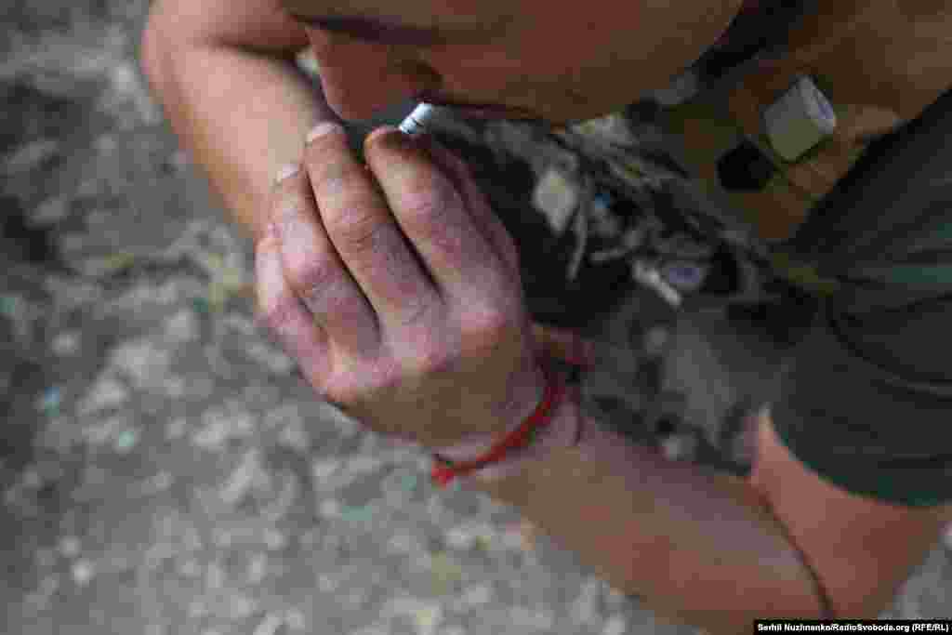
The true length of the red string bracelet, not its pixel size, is 6.3 cm.
